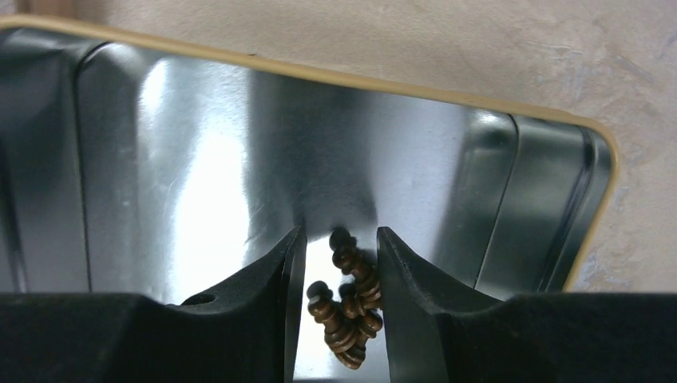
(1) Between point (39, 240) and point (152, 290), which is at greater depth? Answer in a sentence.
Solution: Point (152, 290) is more distant.
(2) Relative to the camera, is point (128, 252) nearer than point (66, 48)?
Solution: no
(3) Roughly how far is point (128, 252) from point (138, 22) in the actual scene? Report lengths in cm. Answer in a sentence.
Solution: They're about 9.2 centimetres apart.
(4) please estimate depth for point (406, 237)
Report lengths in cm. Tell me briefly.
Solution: Roughly 16.6 centimetres from the viewpoint.
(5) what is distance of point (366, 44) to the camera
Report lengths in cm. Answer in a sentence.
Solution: Its depth is about 13.8 centimetres.
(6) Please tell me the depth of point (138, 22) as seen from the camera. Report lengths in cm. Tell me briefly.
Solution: 12.4 centimetres or so.
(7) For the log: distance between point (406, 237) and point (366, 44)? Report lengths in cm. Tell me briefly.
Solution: About 8.8 centimetres apart.
